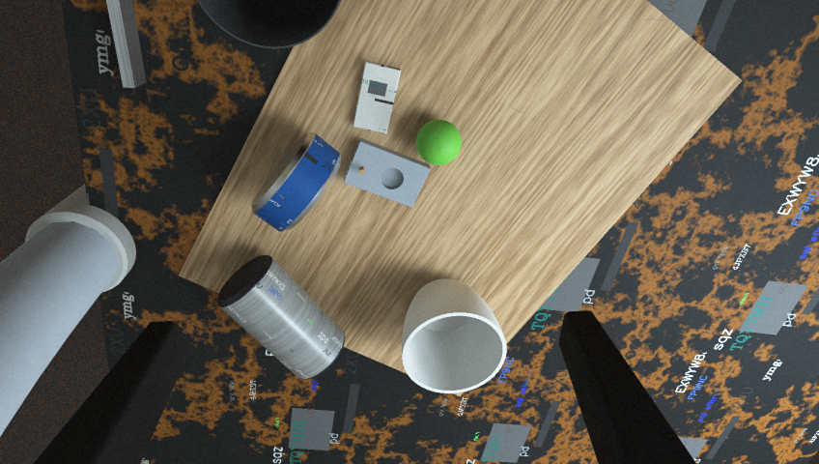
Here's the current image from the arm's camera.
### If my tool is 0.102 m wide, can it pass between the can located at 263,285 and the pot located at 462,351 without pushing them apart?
no

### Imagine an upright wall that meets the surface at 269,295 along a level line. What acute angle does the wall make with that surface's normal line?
42°

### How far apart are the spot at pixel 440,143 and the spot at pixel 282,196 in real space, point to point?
0.138 m

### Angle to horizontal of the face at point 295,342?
15°

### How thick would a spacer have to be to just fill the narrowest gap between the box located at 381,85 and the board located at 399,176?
0.011 m

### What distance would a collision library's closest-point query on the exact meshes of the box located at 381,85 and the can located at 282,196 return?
0.028 m

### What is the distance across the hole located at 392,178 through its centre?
0.021 m

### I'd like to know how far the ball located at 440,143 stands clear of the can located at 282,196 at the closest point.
0.067 m

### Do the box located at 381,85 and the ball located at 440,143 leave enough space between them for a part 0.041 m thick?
no

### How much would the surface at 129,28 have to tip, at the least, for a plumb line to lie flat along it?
0°

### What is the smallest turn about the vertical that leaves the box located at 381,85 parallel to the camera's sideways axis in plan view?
76°

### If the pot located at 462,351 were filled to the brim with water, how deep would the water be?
0.075 m

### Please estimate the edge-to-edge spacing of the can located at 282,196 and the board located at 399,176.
0.016 m

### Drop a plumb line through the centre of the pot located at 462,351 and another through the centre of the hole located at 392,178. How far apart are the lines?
0.165 m

